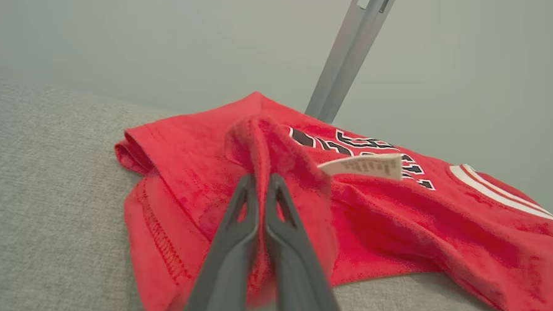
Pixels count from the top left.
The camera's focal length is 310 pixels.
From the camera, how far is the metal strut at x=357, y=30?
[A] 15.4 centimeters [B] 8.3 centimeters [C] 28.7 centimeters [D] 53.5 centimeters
D
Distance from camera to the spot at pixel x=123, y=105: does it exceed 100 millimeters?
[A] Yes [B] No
A
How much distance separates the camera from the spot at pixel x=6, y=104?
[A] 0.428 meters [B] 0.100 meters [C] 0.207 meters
C
